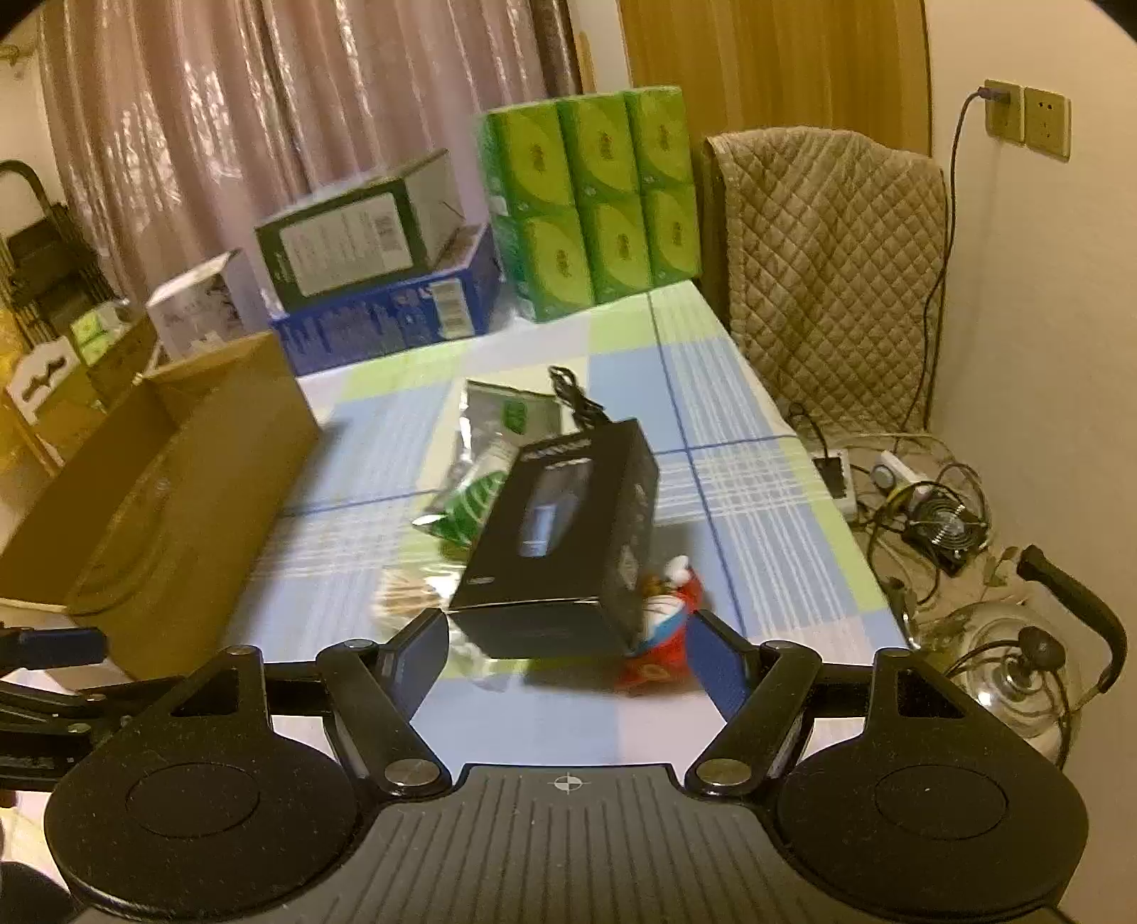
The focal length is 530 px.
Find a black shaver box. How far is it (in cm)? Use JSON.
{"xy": [562, 541], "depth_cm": 24.2}
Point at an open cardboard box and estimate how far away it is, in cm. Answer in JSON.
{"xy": [157, 498], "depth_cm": 28.5}
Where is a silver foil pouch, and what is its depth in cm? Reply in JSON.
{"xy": [498, 441], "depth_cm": 38.4}
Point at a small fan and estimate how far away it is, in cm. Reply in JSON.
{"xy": [946, 530], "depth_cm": 63.0}
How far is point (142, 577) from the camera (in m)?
0.263
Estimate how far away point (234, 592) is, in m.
0.361
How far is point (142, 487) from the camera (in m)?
0.271
